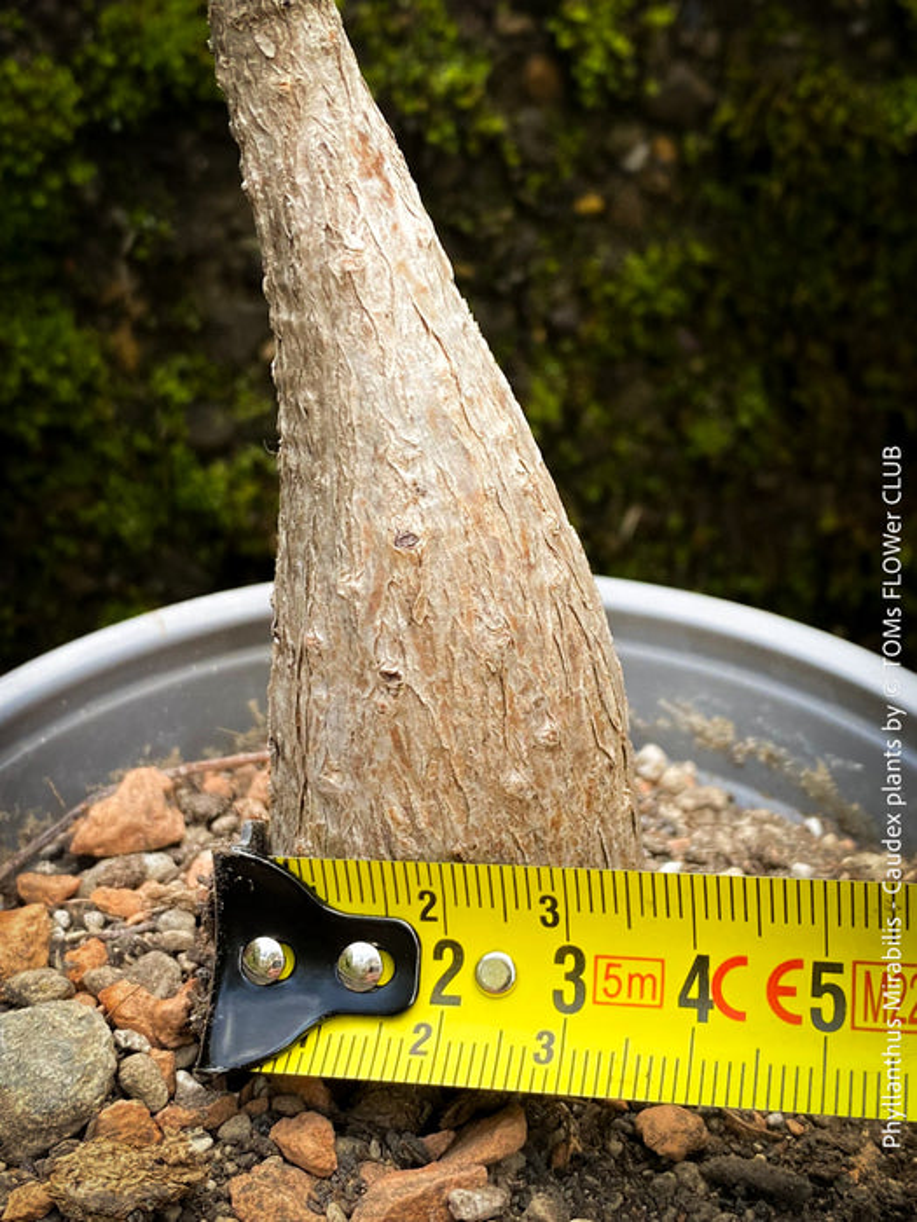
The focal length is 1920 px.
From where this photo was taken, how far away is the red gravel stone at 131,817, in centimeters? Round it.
Approximately 18 centimeters
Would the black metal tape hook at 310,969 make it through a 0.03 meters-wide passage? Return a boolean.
True
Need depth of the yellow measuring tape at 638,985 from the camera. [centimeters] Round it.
Approximately 15 centimeters
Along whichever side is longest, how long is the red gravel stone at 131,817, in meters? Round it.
Approximately 0.01 meters
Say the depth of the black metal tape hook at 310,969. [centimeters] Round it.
Approximately 16 centimeters
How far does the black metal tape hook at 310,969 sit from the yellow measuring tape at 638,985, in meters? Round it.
Approximately 0.03 meters
